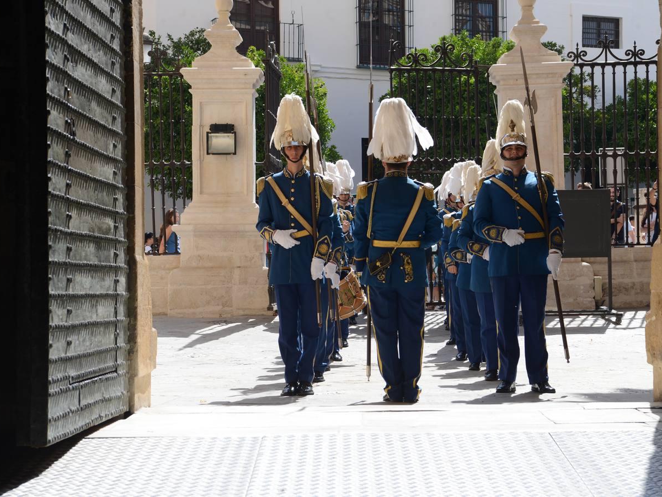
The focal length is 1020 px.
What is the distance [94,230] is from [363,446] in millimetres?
1668

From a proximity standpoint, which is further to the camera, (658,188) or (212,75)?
(212,75)

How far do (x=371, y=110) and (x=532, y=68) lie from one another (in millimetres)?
6112

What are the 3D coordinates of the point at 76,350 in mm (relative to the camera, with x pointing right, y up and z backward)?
(-1142, -458, -4609)

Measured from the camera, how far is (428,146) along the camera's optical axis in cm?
735

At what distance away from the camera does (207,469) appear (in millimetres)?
4204

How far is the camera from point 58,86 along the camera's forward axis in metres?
4.47

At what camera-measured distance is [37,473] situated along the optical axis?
425 centimetres

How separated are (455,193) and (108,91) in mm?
6041

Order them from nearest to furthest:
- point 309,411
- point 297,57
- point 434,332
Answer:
1. point 309,411
2. point 434,332
3. point 297,57

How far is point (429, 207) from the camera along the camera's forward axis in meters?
6.84

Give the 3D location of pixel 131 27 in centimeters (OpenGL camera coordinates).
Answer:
(-109, 120, -558)

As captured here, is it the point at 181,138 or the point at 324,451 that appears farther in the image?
the point at 181,138

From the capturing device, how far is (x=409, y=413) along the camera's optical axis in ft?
17.3

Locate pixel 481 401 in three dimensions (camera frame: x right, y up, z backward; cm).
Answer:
(103, -104, -695)

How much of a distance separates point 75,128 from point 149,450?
150 cm

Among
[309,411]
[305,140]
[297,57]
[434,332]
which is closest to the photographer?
[309,411]

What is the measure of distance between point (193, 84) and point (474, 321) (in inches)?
257

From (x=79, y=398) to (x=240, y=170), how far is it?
31.8 feet

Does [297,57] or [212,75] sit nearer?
[212,75]

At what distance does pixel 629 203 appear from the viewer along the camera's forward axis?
25.3m

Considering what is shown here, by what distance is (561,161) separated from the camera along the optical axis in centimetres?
1369

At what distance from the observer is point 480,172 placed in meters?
9.44
